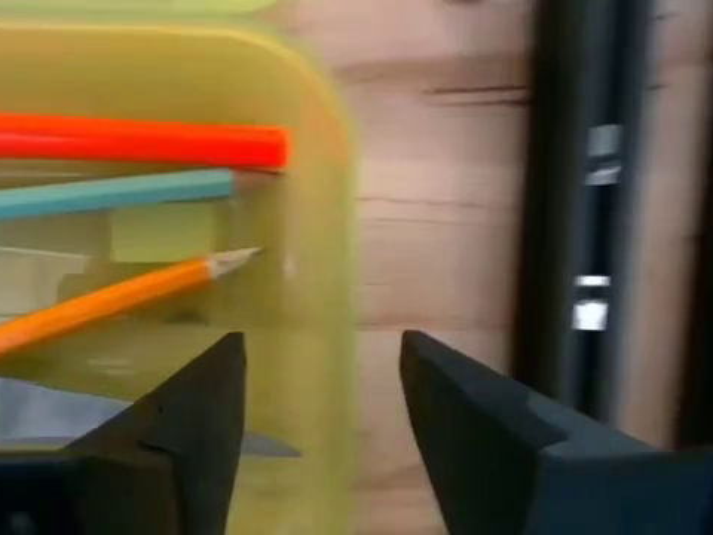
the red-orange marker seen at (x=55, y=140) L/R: left
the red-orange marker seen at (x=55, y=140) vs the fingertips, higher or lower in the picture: higher
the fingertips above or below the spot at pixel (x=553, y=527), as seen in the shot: above
